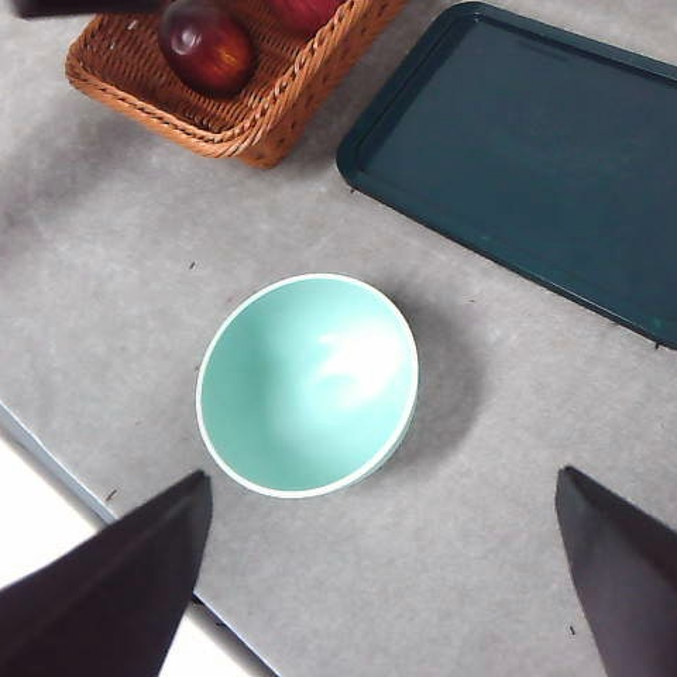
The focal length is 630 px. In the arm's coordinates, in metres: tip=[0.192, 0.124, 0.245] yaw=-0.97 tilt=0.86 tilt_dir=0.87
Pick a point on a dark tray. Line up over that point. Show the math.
Dark tray: pixel (584, 169)
Spot straight below the gripper: (511, 586)
Error right in the picture: about 0.063 m
Error up in the picture: about 0.235 m
Picture right, in the arm's axes = (cos(yaw), sin(yaw)) = (cos(-0.97), sin(-0.97)) = (0.565, -0.825)
Picture up, in the arm's axes = (-sin(yaw), cos(yaw)) = (0.825, 0.565)
Move = error right * picture right + error up * picture up = 0.063 * (0.565, -0.825) + 0.235 * (0.825, 0.565) = (0.229, 0.081) m
New position = tip + move = (0.192, 0.124) + (0.229, 0.081) = (0.421, 0.205) m
Length of the move = sqrt(0.229^2 + 0.081^2) = 0.243 m
Lined up already (within 0.02 m)? 0.243 >= 0.02, so no
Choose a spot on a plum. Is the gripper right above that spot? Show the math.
Plum: pixel (206, 47)
Spot straight below the gripper: (511, 586)
Error right in the picture: about -0.175 m
Error up in the picture: about 0.343 m
Picture right, in the arm's axes = (cos(yaw), sin(yaw)) = (cos(-0.97), sin(-0.97)) = (0.565, -0.825)
Picture up, in the arm's axes = (-sin(yaw), cos(yaw)) = (0.825, 0.565)
Move = error right * picture right + error up * picture up = -0.175 * (0.565, -0.825) + 0.343 * (0.825, 0.565) = (0.184, 0.338) m
New position = tip + move = (0.192, 0.124) + (0.184, 0.338) = (0.376, 0.462) m
Length of the move = sqrt(0.184^2 + 0.338^2) = 0.385 m
Lined up (within 0.02 m)? 0.385 >= 0.02, so no
